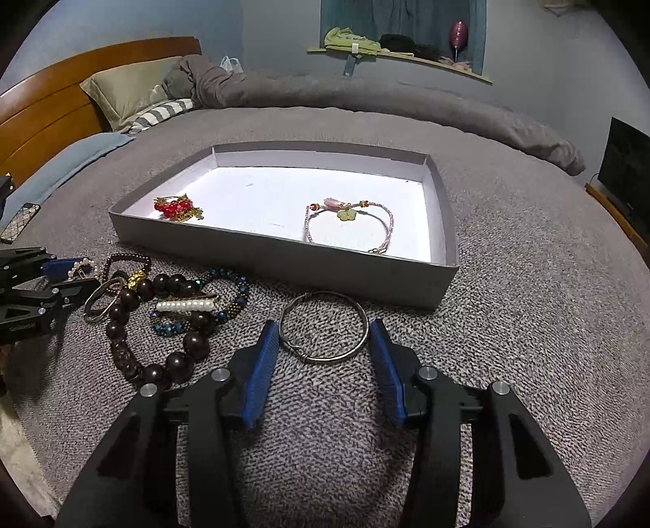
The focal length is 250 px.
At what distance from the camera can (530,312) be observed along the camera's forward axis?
0.12 meters

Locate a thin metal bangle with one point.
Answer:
(325,327)

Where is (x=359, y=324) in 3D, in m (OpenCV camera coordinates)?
(0.020, 0.031, 0.129)

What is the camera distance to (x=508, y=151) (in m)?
0.50

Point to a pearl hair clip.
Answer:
[187,306]

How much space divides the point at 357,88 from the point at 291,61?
170.8cm

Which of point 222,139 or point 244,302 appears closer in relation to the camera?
point 244,302

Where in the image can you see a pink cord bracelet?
(349, 223)

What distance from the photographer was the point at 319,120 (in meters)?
0.55

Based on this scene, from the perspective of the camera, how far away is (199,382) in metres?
0.07

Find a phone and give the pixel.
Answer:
[20, 221]

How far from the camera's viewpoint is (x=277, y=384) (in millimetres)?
105

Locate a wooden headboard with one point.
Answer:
[49, 106]

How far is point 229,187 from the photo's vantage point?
0.27m

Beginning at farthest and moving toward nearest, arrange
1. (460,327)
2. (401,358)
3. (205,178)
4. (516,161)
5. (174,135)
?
(174,135) > (516,161) > (205,178) > (460,327) > (401,358)

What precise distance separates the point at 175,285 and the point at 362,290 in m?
0.12

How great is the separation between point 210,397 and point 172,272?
0.436ft

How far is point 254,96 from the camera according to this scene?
734 millimetres

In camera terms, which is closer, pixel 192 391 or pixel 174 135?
pixel 192 391

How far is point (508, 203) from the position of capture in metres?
0.26

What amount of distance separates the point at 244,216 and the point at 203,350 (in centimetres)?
13.8

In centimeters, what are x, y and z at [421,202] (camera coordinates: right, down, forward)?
(9.9, -6.3, 22.8)
